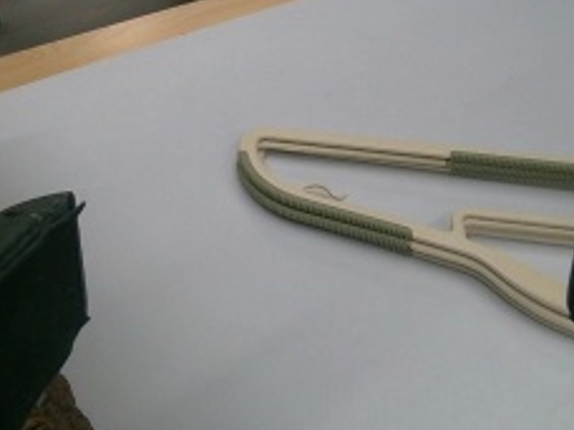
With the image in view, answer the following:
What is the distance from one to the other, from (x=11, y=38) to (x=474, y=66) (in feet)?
5.382

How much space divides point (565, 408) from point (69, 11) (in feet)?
6.384

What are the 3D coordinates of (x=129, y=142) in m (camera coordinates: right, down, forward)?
(-0.109, -0.051, 0.372)

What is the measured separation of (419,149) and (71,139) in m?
0.237

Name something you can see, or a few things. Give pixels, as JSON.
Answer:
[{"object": "hanger", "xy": [449, 240]}]

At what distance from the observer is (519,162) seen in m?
0.353

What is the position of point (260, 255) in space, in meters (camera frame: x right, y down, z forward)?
(-0.015, 0.022, 0.305)

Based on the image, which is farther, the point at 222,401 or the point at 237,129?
the point at 237,129

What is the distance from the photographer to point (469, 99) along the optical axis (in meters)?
0.425

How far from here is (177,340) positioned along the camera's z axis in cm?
26.5

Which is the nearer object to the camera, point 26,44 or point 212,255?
point 212,255

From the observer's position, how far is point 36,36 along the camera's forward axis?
1676 millimetres

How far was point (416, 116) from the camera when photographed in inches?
16.00

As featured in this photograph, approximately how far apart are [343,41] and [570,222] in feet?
0.832

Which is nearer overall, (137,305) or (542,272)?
(137,305)

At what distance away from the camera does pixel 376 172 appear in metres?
0.360

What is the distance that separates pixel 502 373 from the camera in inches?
10.27

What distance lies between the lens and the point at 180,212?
1.073 ft
